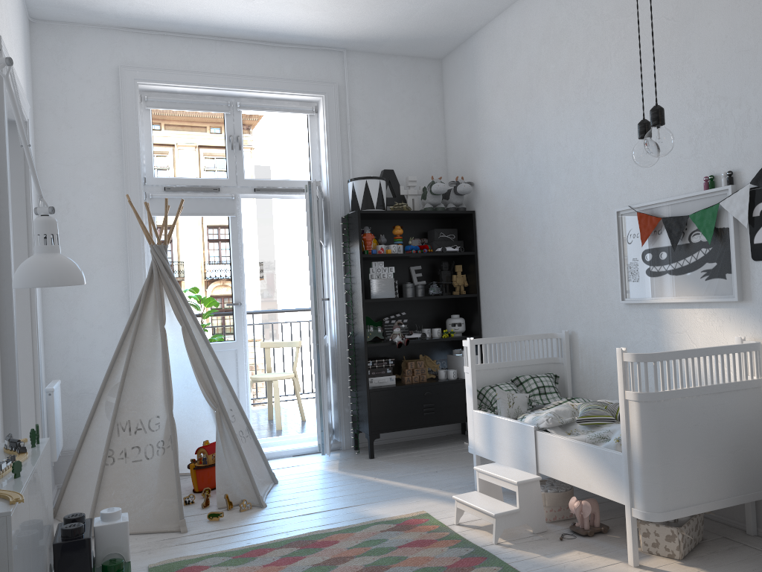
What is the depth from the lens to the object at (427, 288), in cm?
482.0
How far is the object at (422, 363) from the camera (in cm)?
484.0
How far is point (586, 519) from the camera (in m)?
2.824
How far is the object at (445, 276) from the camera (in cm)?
491.9
